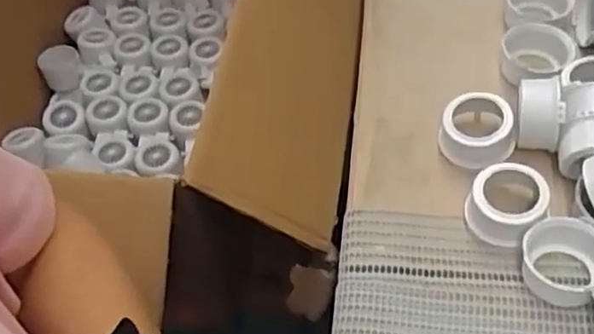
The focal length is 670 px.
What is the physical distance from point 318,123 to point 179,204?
1.934ft

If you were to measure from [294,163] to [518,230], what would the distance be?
833 mm

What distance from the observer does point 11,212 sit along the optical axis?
1.125ft

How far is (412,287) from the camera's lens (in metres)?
0.413

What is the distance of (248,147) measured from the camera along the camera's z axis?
1226mm

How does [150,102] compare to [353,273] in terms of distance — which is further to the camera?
[150,102]

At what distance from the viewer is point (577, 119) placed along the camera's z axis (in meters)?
0.431

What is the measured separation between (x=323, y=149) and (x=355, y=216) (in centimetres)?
77.0

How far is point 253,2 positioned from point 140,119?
294 millimetres

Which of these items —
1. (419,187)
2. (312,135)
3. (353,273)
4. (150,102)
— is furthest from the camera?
(312,135)

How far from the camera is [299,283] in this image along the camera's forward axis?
27.18 inches

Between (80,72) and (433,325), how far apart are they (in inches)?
29.27

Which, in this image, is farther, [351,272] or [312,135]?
[312,135]

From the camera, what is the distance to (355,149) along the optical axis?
0.490 metres

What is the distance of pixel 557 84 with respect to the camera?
0.453 meters

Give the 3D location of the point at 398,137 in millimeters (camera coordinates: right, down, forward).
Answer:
(76, -22, 495)

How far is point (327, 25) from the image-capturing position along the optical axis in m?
1.085

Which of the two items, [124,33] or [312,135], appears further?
[312,135]

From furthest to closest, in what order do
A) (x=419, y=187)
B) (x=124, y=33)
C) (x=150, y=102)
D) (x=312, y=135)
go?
(x=312, y=135), (x=124, y=33), (x=150, y=102), (x=419, y=187)

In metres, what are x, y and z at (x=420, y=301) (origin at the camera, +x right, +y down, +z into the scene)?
(0.077, 0.083, 0.408)

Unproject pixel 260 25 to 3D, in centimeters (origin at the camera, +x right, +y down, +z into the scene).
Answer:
(-5.9, -23.2, 110.0)

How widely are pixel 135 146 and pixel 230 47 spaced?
1.038 ft

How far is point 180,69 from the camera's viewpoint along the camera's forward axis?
38.20 inches
